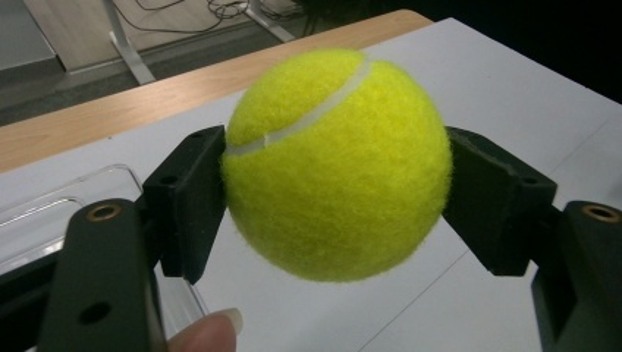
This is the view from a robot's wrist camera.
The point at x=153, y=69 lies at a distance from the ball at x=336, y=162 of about 176.9 centimeters.
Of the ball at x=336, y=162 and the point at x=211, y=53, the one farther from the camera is the point at x=211, y=53.
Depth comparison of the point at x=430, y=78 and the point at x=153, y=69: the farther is the point at x=153, y=69.
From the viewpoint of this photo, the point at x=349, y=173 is 6.4 centimeters away.
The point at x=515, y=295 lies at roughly 26.0 centimeters from the camera.
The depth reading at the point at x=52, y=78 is 144.5 centimeters.
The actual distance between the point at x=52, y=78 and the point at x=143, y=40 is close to 48.4 centimeters.
